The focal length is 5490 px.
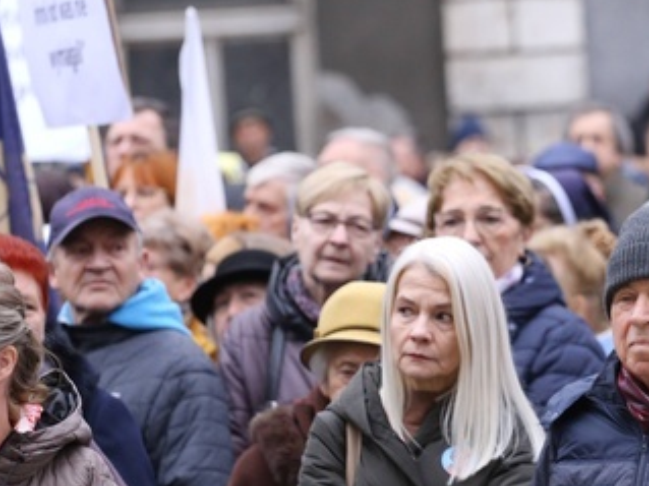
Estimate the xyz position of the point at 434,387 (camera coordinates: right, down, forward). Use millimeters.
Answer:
(246, 324, 12301)

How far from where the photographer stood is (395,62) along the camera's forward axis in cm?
3873

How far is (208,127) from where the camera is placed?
21.1m

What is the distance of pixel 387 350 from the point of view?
12.2 meters

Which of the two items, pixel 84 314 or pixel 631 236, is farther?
pixel 84 314

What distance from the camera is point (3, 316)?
467 inches

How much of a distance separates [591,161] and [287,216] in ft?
6.08

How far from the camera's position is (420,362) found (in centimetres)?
1216

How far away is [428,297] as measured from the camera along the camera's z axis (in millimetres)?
12236

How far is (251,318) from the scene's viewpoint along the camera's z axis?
1563cm

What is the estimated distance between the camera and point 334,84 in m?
38.7

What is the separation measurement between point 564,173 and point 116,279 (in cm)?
625

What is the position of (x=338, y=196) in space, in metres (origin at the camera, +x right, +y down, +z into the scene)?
(0.04, -0.13, 15.64)

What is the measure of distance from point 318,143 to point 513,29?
163cm

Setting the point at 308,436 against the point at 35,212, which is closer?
the point at 308,436

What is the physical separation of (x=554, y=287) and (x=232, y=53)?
24.3 metres

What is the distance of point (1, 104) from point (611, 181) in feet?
22.6

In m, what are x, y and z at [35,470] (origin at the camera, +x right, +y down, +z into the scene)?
(-0.62, 0.49, 11.75)

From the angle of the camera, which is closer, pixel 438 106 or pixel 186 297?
pixel 186 297

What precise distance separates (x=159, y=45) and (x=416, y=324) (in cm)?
2675

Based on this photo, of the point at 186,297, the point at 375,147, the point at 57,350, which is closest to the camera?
the point at 57,350

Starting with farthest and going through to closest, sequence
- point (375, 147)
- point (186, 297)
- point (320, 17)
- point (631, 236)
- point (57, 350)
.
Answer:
point (320, 17), point (375, 147), point (186, 297), point (57, 350), point (631, 236)

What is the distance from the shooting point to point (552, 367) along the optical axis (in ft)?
46.9
